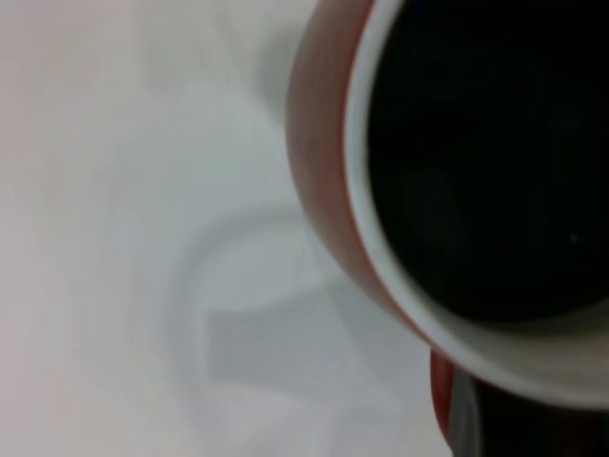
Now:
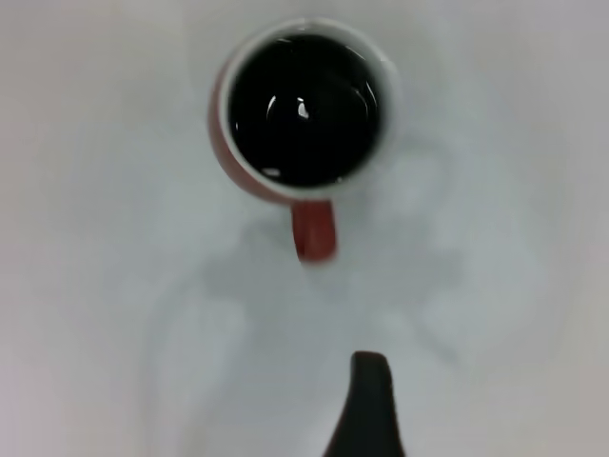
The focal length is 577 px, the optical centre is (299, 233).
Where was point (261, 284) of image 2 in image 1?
[265, 287]
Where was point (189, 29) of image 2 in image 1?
out of view
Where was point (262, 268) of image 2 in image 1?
[275, 259]
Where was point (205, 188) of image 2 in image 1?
[207, 69]
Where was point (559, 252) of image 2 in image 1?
out of view
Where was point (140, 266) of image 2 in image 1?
[40, 186]
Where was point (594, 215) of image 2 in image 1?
out of view
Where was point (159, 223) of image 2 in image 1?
[97, 112]
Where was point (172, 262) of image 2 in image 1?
[106, 197]
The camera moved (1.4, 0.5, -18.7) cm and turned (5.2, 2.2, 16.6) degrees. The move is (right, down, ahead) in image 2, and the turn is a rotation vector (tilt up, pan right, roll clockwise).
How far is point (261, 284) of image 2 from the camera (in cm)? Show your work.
Same point in image 1: (265, 287)
Lens distortion: small
Without the rotation = (265, 287) rotated by (-5.2, -2.2, -16.6) degrees = (267, 351)
Parallax in y = 351 - 284 = 67 px
Pixels from centre = 351 - 233 = 118 px
Depth = (focal length * move down - pixels from centre * move ahead) / parallax = (577 * 0.5 - 118 * (-18.7)) / 67 = (288.5 - (-2206.6)) / 67 = 2495.1 / 67 = 37.2 cm
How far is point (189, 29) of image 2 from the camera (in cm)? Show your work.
Same point in image 1: out of view, so can't triangulate
Depth: about 34.9 cm
